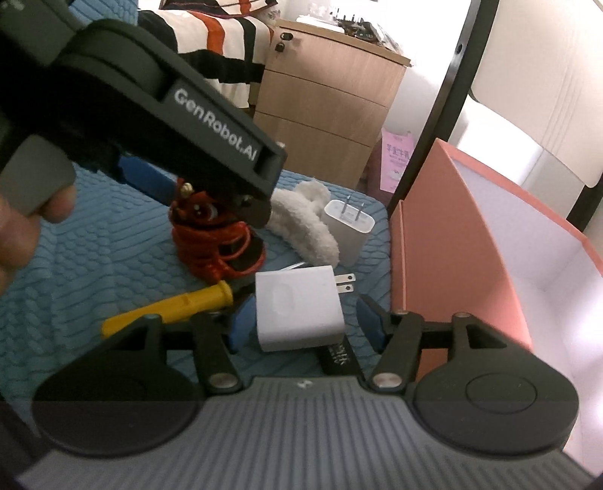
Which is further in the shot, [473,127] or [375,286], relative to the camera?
[473,127]

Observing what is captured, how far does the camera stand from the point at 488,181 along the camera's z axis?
0.898 feet

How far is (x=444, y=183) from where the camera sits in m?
0.217

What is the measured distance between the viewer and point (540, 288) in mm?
324

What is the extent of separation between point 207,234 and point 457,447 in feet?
0.545

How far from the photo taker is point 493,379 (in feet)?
0.160

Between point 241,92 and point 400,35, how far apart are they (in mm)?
768

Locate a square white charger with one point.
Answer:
(298, 309)

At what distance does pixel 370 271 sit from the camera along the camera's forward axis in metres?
0.256

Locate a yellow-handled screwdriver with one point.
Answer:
[170,309]

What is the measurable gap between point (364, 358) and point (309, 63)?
794 millimetres

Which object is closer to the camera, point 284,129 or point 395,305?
point 395,305

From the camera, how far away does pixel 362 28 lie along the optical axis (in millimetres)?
760

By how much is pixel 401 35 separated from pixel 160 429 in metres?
1.341

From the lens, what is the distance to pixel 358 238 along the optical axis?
0.239m

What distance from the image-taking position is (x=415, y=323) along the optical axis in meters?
0.085

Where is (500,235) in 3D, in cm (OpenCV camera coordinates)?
(25.5, -0.2, 30.6)

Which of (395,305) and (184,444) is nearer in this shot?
(184,444)

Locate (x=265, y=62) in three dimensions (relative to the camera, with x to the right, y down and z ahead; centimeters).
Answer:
(-13.7, -56.1, 77.5)
